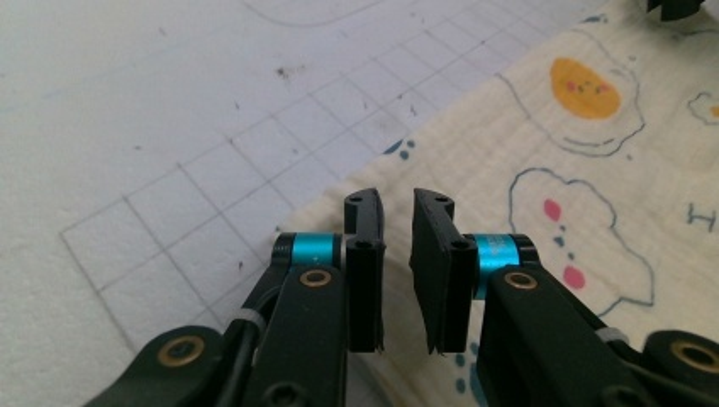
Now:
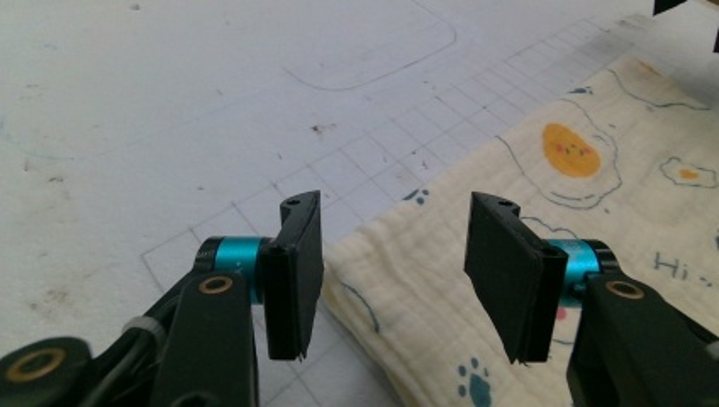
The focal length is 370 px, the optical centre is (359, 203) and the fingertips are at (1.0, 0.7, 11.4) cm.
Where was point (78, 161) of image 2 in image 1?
out of view
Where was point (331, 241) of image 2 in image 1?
[296, 207]
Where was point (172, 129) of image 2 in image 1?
[101, 77]
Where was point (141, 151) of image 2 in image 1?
[61, 105]
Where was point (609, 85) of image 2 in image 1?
[627, 12]
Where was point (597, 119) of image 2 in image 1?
[614, 51]
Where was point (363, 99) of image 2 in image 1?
[339, 35]
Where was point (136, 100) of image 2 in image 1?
[55, 43]
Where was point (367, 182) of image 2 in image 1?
[344, 133]
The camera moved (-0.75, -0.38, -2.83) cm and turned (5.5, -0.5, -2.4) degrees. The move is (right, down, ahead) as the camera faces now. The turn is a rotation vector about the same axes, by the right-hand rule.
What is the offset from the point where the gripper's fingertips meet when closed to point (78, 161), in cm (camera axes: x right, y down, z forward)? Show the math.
Same point in image 1: out of view, so can't triangulate
Depth ≈ 15.8 cm
Right of the camera ≈ -12.2 cm
Down from the camera ≈ -1.8 cm
From the fingertips = (right, down, depth) − fingertips = (-12.2, -1.8, 15.8) − (1.0, 0.7, 11.4) = (-13.2, -2.5, 4.4) cm
Between the fingers? no
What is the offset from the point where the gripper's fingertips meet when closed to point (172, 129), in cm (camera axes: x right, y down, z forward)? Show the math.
Same point in image 1: (101, 77)
Lens distortion: small
With the camera's turn undone = (101, 77) rotated by (-5.5, 0.5, 2.4) degrees = (118, 106)
Shift in x = 118 − 172 = -54 px
Pixels from centre = 118 − 359 = -241 px
Depth = (focal length × move right − pixels from centre × move ahead) / shift = (370 × (-0.75) − (-241) × (-2.83)) / (-54) = (-277.5 − 682.03) / (-54) = -959.53 / (-54) = 17.8 cm
Right of the camera = (x − centre x) × depth / focal length = (172 − 359) × 17.8 / 370 = -9.0 cm
Down from the camera = (y − centre y) × depth / focal length = (129 − 203) × 17.8 / 370 = -3.6 cm
From the fingertips = (right, down, depth) − fingertips = (-9.0, -3.6, 17.8) − (1.0, 0.7, 11.4) = (-10.0, -4.3, 6.4) cm
Between the fingers? no
